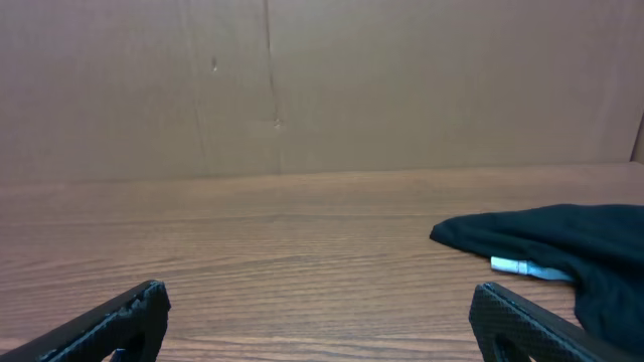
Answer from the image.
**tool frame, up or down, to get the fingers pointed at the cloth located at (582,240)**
down

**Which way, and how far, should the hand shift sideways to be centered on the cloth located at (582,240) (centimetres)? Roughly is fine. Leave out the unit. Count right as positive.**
27

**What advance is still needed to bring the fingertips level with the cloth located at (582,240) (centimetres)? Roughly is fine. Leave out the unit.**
21

